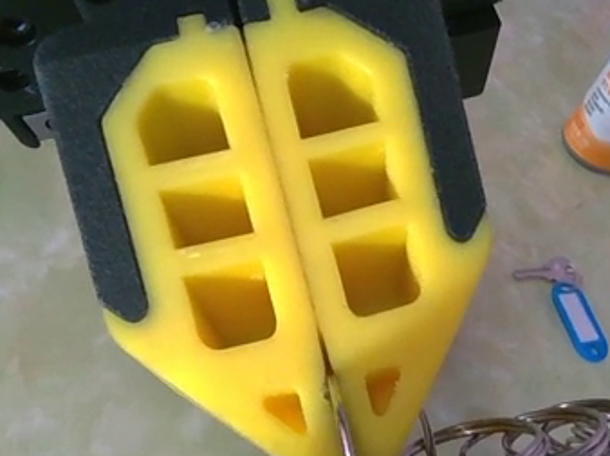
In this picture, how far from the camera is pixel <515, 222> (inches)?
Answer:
about 16 in
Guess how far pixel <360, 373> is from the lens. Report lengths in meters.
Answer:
about 0.09 m
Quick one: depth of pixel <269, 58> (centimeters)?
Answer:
about 9 cm
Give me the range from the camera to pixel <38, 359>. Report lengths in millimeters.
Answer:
about 295 mm
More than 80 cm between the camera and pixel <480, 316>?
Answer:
no
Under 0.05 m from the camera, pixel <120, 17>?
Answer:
no
